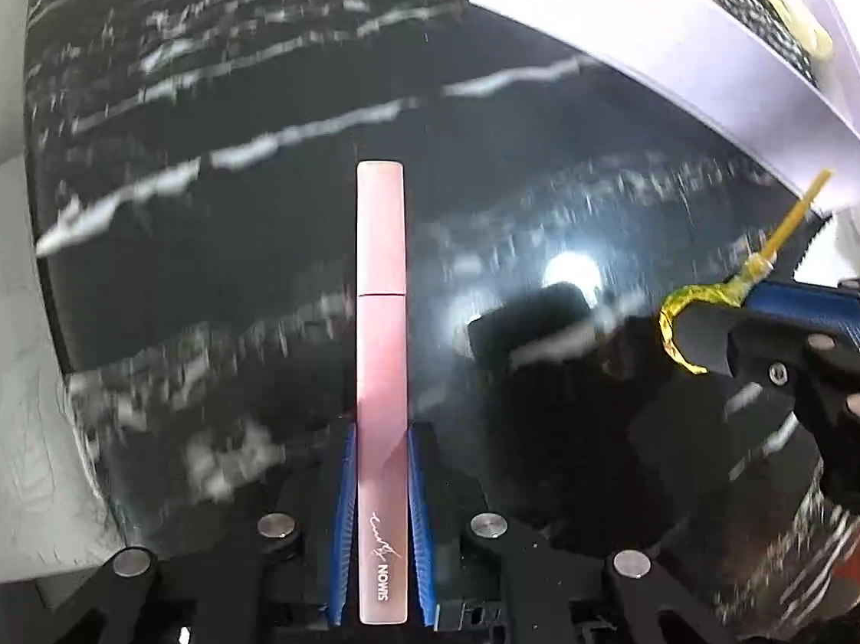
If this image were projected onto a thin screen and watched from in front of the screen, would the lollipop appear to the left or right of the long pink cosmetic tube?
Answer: right
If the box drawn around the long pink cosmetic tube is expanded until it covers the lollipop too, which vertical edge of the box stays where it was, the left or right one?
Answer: left
